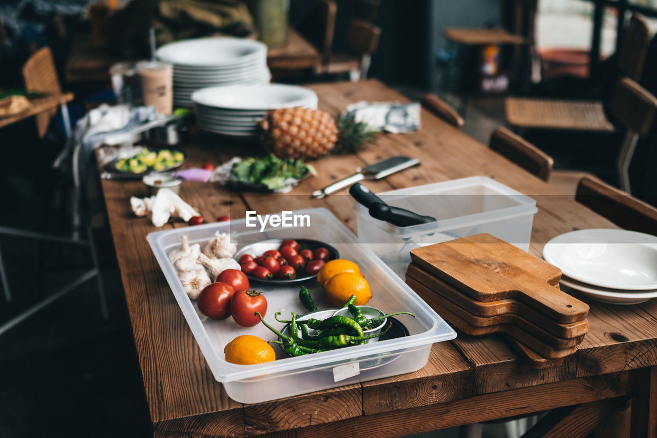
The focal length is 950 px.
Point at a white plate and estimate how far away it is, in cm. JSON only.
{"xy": [255, 96], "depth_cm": 221.2}
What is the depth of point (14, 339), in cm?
247.8
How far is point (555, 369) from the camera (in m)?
1.38
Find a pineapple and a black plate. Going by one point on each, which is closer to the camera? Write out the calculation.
Pineapple: at (299, 133), depth ≈ 194.2 cm
Black plate: at (275, 245), depth ≈ 159.6 cm
Depths: 159.6 < 194.2
Closer: black plate
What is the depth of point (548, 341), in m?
1.35
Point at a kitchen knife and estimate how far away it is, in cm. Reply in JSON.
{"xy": [370, 174], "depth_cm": 193.4}
